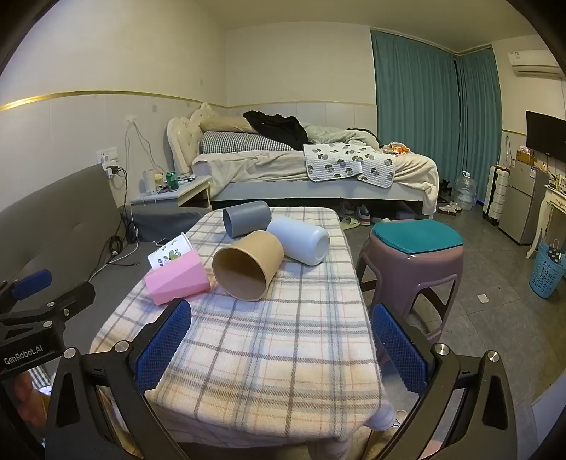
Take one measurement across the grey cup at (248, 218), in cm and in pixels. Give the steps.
Actual span ≈ 11.7 cm
Edges: (224, 224), (271, 213)
Apparent span = sqrt((271 - 224)^2 + (224 - 213)^2) = 48 px
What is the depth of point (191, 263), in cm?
29.8
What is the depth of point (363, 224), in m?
1.68
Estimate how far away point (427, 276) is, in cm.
46.5
